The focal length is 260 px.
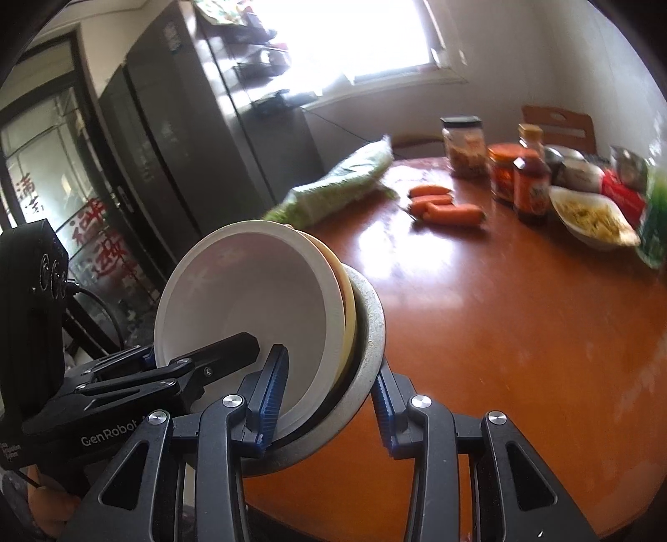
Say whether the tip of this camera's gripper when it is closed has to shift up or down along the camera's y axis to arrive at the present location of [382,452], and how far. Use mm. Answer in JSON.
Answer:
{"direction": "down", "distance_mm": 94}

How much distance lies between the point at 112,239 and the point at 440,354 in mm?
1748

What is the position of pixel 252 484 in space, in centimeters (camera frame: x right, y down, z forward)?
(-6.7, 17.3, 16.7)

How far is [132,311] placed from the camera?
1.17 m

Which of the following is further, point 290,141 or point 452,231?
point 290,141

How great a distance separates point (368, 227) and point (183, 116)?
95.3 centimetres

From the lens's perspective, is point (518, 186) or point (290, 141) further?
point (290, 141)

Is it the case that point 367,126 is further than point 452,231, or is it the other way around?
point 367,126

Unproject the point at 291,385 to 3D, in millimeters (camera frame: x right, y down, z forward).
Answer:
(-19, 50, 122)

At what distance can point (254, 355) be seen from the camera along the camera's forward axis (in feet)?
0.46

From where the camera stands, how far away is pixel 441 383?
19.5cm

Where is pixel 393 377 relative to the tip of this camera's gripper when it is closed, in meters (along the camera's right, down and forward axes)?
(0.024, 0.000, -0.034)

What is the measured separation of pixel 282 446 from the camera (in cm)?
8.6

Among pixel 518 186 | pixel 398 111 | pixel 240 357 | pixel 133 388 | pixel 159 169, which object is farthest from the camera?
pixel 398 111

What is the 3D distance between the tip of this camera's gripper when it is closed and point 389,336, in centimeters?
13.8

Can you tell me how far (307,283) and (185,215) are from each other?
52.45 inches

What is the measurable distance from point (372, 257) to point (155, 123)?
1.20 metres

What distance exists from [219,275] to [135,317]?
150.9cm

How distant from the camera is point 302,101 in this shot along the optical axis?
95.1cm

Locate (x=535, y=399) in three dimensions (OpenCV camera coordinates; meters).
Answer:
(0.171, 0.095, 0.146)

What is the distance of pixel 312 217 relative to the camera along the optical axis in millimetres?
472

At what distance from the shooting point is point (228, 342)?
13.2 cm

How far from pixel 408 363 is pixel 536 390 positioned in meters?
0.13

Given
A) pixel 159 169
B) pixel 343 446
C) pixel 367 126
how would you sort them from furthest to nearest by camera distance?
pixel 367 126 > pixel 159 169 > pixel 343 446

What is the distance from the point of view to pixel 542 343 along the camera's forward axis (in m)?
0.18

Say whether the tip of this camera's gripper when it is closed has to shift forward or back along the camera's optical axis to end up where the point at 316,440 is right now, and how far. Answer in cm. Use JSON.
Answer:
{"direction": "back", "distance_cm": 4.5}

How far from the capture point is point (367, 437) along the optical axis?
18.1 cm
